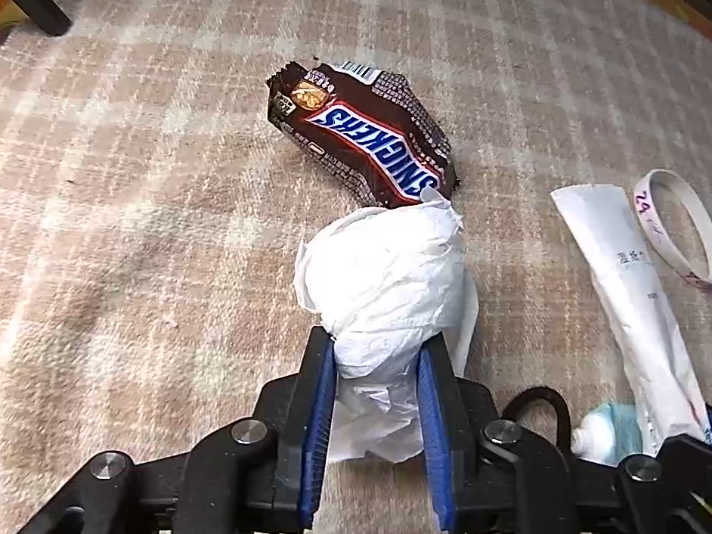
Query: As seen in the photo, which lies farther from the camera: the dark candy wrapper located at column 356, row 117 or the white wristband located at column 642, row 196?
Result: The white wristband.
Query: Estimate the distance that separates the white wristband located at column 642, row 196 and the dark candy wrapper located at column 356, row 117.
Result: 15.7cm.
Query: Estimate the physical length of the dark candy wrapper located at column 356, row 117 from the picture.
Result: 8.1cm.
